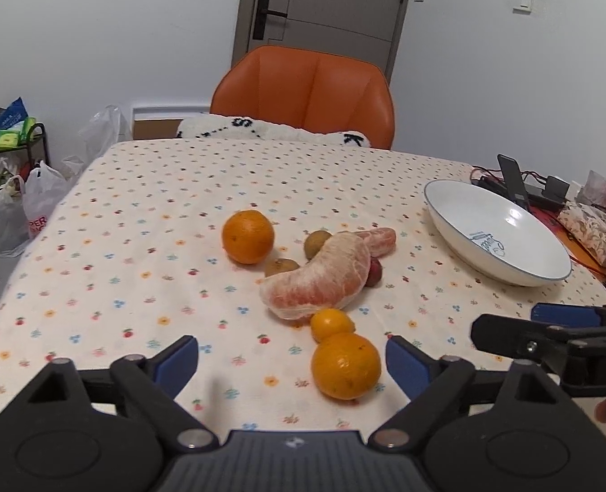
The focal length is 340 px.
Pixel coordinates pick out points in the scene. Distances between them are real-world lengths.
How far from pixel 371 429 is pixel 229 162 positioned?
0.369 meters

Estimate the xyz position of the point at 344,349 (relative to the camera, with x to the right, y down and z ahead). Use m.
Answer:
(0.022, 0.055, 0.172)

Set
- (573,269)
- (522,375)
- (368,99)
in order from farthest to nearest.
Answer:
(368,99), (573,269), (522,375)

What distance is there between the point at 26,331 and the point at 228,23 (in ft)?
5.439

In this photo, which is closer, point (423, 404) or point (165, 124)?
point (423, 404)

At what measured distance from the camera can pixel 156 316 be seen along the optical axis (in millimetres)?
204

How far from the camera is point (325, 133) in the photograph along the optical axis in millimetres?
858

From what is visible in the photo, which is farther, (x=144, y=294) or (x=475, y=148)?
(x=475, y=148)

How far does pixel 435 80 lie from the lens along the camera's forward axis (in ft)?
4.506

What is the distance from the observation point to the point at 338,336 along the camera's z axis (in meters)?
0.183

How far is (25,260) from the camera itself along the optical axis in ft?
0.710

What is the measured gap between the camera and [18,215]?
108.7 centimetres

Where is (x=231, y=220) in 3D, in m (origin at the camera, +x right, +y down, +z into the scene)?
(-0.055, -0.020, 0.253)

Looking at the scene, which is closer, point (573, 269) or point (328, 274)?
point (328, 274)

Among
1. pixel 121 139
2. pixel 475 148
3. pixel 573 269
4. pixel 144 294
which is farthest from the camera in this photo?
pixel 121 139

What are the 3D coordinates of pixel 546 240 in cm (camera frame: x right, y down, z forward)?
(32.2, -1.2, 35.7)

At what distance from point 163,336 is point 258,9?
166.4 centimetres

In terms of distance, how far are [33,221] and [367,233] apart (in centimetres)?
143.4

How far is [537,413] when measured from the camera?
0.185ft

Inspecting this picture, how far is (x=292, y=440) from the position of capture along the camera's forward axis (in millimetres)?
58

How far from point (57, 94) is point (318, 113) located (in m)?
1.407

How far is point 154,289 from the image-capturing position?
223 millimetres
